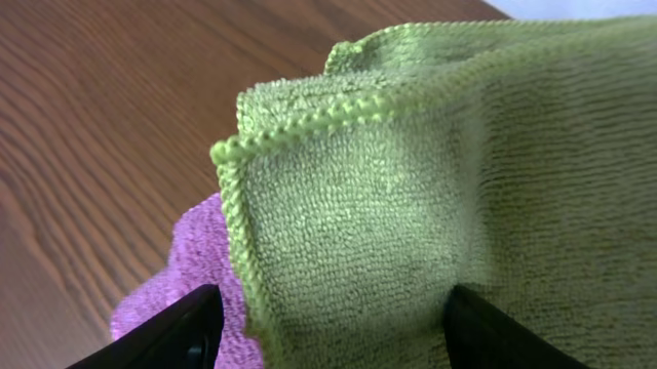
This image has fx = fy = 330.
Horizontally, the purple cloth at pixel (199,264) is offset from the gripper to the left.
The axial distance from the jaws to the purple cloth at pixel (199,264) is 1cm.
